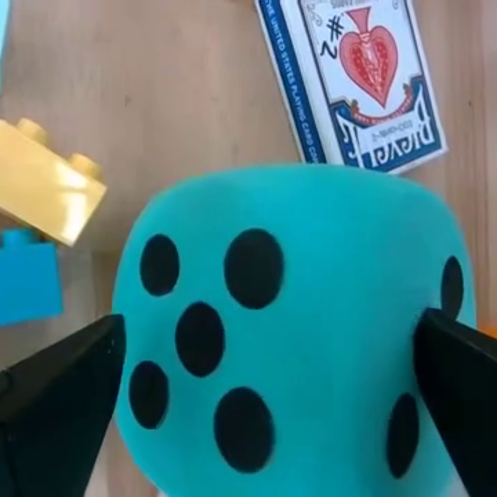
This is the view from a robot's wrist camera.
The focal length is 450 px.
Question: Which direction would be a mistaken instruction for sliding from the teal die at (291, 261) over to the yellow block at (46, 188) in this image, left or right?
Answer: Right

Question: To touch the teal die at (291, 261) and then the yellow block at (46, 188), should the gripper travel to the right or left?
Answer: Left

